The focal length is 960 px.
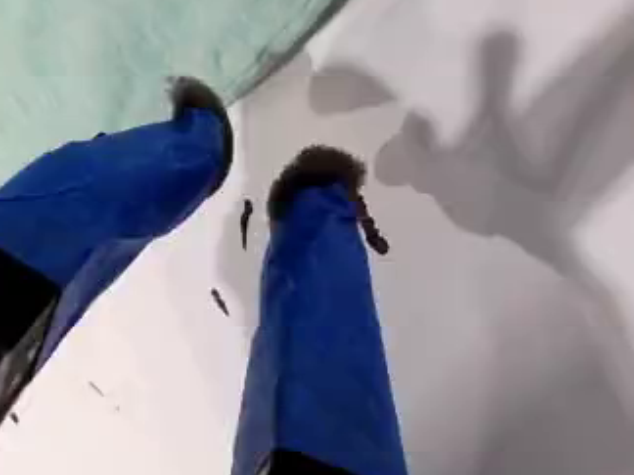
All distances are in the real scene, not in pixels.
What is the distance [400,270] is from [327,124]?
0.032 m

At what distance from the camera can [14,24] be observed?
220mm

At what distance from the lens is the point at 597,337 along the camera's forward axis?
170 millimetres

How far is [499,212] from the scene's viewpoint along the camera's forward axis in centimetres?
17.5

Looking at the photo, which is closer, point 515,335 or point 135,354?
point 515,335

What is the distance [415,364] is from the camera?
0.620 feet

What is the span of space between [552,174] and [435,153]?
0.022 meters

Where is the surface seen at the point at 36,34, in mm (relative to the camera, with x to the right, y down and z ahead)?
(-64, -46, 218)

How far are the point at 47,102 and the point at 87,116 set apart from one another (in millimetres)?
12

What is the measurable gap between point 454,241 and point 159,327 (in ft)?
0.249

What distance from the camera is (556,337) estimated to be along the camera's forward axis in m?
0.174

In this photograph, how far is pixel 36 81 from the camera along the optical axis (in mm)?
220

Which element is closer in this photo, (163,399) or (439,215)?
(439,215)

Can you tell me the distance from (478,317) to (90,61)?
0.335ft

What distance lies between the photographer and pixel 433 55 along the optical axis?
0.177 m

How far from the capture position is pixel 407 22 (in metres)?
0.179

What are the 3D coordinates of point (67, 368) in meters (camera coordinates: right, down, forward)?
(-0.062, 0.033, 0.235)

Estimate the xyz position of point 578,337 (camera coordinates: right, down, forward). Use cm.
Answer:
(4.6, 1.8, 17.2)

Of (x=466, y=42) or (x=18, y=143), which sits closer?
(x=466, y=42)

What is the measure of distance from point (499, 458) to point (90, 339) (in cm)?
10.2

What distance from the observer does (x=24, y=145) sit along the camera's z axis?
0.737ft
